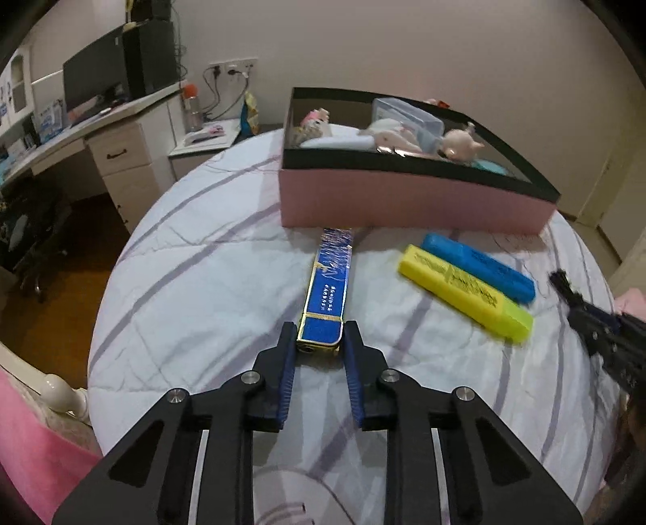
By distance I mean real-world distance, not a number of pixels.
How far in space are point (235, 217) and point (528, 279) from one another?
0.23 m

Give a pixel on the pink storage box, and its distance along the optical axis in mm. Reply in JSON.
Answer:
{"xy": [404, 200], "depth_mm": 163}

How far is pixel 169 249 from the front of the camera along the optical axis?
150 millimetres

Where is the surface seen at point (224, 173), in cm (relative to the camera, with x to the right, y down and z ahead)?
(-8.8, -8.9, 21.6)

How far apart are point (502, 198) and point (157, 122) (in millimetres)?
1114

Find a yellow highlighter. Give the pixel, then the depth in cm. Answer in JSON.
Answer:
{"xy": [464, 293], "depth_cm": 12.8}

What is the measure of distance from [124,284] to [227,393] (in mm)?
120

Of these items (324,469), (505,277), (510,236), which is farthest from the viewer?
(510,236)

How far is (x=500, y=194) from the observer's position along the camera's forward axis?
15.7 cm

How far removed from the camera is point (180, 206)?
0.18 m

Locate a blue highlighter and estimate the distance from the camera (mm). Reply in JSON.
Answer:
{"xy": [479, 267], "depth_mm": 142}

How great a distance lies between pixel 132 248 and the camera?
151 millimetres

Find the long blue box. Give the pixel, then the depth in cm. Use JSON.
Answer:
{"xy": [328, 293], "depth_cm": 12.8}

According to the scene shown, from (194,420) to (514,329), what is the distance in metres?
0.17

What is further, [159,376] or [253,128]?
[253,128]

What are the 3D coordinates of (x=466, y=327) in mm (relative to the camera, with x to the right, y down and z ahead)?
(89, 36, 125)

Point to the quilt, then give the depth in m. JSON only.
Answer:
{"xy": [210, 291], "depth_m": 0.132}

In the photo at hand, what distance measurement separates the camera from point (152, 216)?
0.574 ft

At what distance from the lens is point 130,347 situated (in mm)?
104

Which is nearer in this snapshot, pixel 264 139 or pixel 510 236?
pixel 510 236

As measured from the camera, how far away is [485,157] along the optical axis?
10.61 inches

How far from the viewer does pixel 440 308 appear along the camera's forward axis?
133 mm
